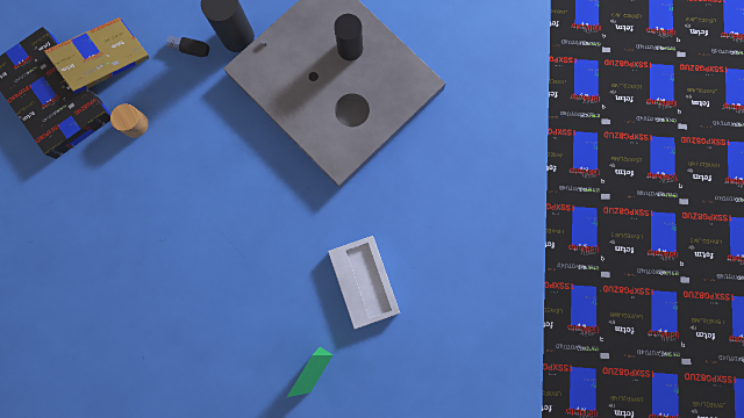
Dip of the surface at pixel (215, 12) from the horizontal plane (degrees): 1
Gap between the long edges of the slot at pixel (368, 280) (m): 0.024
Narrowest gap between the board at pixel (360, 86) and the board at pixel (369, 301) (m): 0.058
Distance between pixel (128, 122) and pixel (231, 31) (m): 0.140
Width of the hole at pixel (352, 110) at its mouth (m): 0.036
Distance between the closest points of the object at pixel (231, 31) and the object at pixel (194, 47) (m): 0.014
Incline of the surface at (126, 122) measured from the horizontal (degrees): 1
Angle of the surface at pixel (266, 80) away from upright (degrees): 90
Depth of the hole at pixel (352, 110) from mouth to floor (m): 0.016
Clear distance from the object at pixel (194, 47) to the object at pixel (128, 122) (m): 0.076
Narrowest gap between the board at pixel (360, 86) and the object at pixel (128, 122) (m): 0.097
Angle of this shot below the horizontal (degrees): 82
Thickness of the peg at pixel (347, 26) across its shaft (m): 0.027
